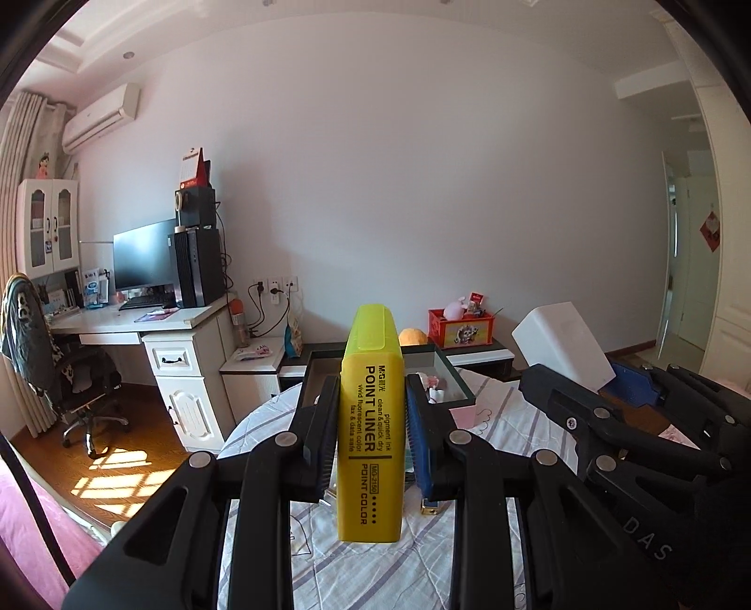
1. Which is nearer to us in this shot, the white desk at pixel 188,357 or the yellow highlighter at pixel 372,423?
the yellow highlighter
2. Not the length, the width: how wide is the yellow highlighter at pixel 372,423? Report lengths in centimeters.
around 2.3 cm
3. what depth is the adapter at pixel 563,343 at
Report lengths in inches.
around 4.3 in
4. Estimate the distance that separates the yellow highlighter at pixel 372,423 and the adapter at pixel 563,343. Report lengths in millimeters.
around 92 mm
